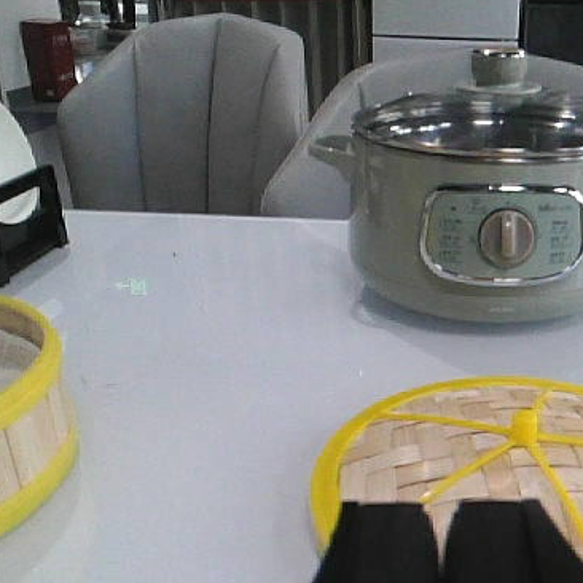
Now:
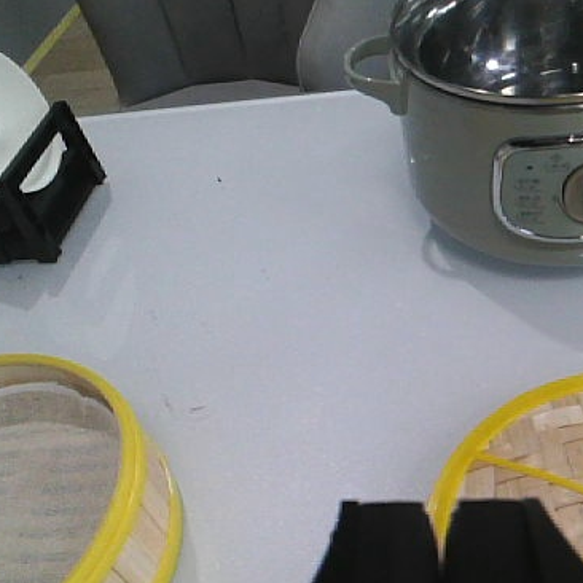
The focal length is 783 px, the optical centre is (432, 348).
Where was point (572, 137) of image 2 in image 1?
[491, 186]
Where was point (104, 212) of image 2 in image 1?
[59, 264]
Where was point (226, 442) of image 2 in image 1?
[137, 407]
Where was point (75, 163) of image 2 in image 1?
[44, 219]
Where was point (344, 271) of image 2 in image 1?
[277, 315]
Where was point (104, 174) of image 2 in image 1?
[66, 240]
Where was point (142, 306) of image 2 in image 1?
[78, 320]
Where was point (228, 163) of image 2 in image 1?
[185, 247]
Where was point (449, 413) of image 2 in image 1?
[357, 405]
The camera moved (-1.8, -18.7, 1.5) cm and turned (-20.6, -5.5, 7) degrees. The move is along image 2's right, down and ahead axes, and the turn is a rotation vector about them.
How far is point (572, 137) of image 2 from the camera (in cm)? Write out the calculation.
In image 1: (491, 186)
Lens distortion: small
Corrected for the turn = (491, 186) rotated by (20.6, 5.5, -7) degrees = (541, -163)
Shift in y = -163 − 137 = -300 px
Pixels from centre = -163 − 348 = -511 px
Depth = (focal length × move down − pixels from centre × move ahead) / shift = (783 × (-18.7) − (-511) × 1.5) / (-300) = (-14642.1 − (-766.5)) / (-300) = -13875.6 / (-300) = 46.3 cm
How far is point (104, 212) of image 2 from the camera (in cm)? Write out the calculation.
In image 1: (59, 264)
Lens distortion: small
Corrected for the turn = (59, 264) rotated by (20.6, 5.5, -7) degrees = (91, 12)
Shift in y = 12 − 212 = -200 px
Pixels from centre = 12 − 348 = -336 px
Depth = (focal length × move down − pixels from centre × move ahead) / shift = (783 × (-18.7) − (-336) × 1.5) / (-200) = (-14642.1 − (-504)) / (-200) = -14138.1 / (-200) = 70.7 cm
